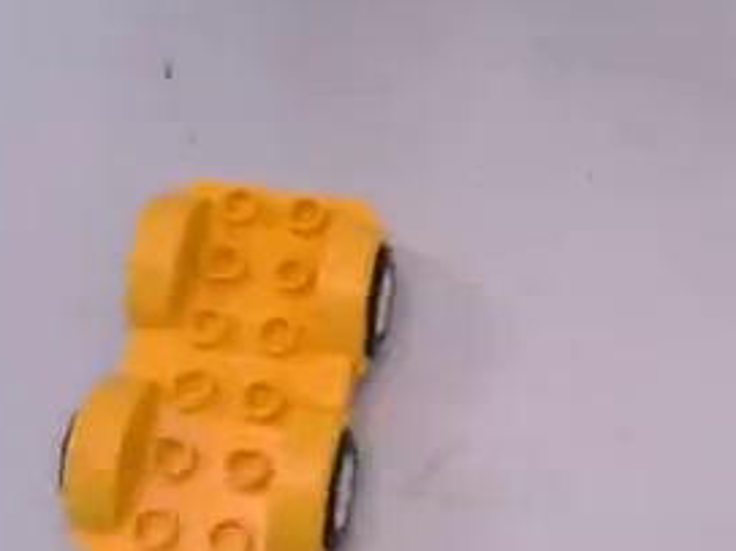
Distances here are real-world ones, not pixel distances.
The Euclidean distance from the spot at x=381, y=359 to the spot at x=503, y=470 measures 0.041 m.
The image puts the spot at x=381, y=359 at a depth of 0.263 m.
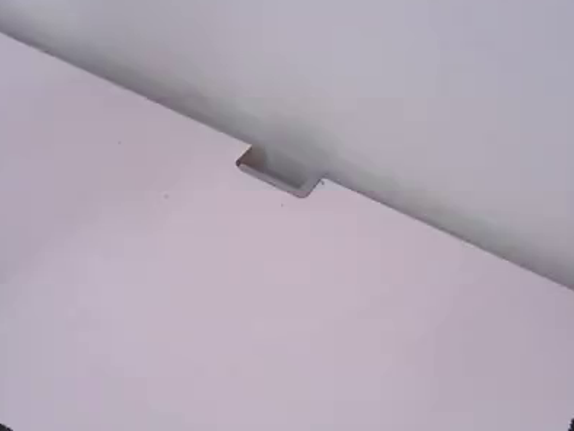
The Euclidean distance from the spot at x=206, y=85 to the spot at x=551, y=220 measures 0.297 m.
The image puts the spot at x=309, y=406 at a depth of 0.321 m.
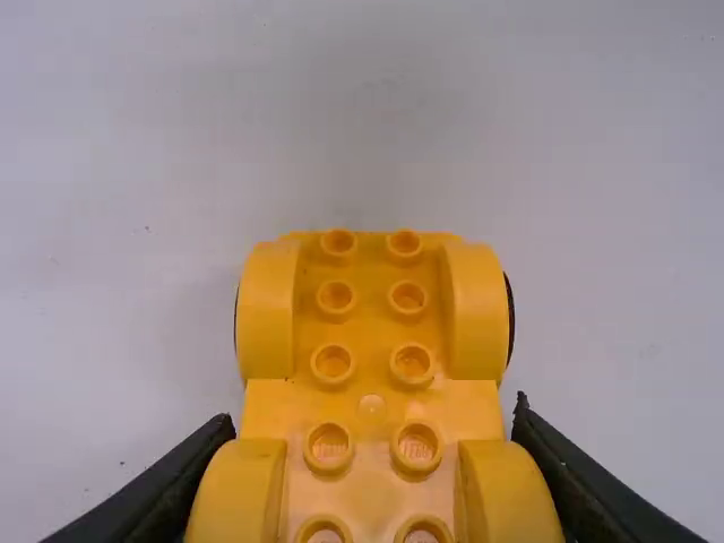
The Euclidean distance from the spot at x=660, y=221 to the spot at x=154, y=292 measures 0.164 m.
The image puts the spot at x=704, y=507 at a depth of 0.096 m.
